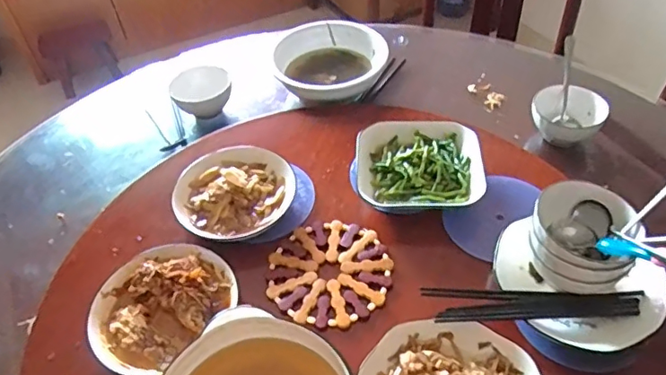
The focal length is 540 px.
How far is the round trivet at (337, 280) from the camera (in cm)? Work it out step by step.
Edge pixels: (267, 274), (392, 274)
Physical size ≈ 16.2 cm
Size in the image = 392 - 267 = 125 px
Distance from the camera = focal length · physical size / size in the image = 540 · 16.2 / 125 = 70.0 cm
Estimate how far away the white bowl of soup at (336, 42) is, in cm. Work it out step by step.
Edge pixels: (272, 58), (389, 58)
Physical size ≈ 22.5 cm
Size in the image = 389 - 272 = 117 px
Distance from the camera = focal length · physical size / size in the image = 540 · 22.5 / 117 = 103.8 cm
